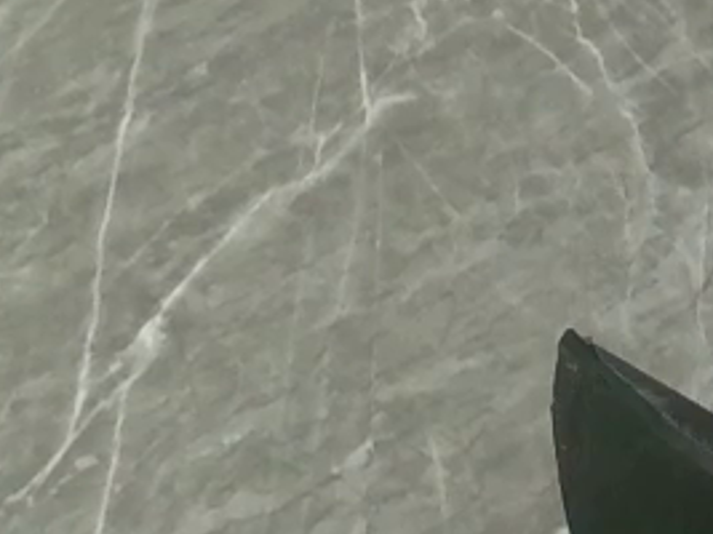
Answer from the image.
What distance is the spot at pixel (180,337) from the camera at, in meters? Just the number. 0.412
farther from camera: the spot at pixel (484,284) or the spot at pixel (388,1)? spot at pixel (388,1)
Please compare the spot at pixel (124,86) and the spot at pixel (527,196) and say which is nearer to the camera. spot at pixel (527,196)
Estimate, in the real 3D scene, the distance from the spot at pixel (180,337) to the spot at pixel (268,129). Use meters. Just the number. 0.106
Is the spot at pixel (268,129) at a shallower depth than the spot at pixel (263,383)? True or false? false
